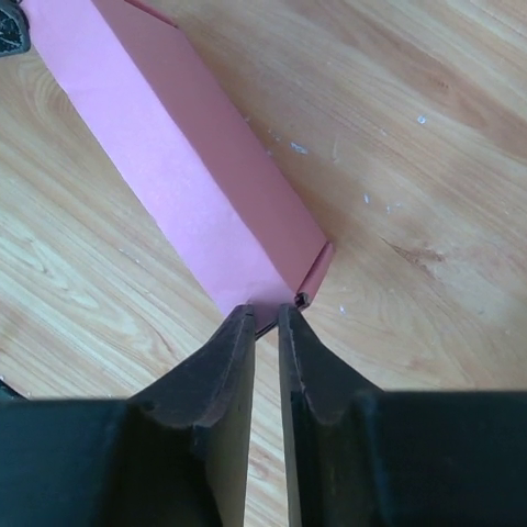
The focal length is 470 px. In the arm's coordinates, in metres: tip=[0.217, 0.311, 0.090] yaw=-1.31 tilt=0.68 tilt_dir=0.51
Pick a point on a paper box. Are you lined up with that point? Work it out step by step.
Paper box: pixel (184, 148)
Going straight down, the gripper lands at: (290, 262)
Offset right in the picture: about -0.018 m
Offset up in the picture: about 0.052 m
Picture right, in the arm's axes = (cos(yaw), sin(yaw)) = (cos(-1.31), sin(-1.31)) = (0.258, -0.966)
Picture up, in the arm's axes = (-sin(yaw), cos(yaw)) = (0.966, 0.258)
Move = offset right * picture right + offset up * picture up = -0.018 * (0.258, -0.966) + 0.052 * (0.966, 0.258) = (0.046, 0.031) m
New position = tip + move = (0.217, 0.311) + (0.046, 0.031) = (0.263, 0.342) m
Distance to move = sqrt(0.046^2 + 0.031^2) = 0.055 m
Lined up (within 0.02 m)? 0.055 >= 0.02, so no
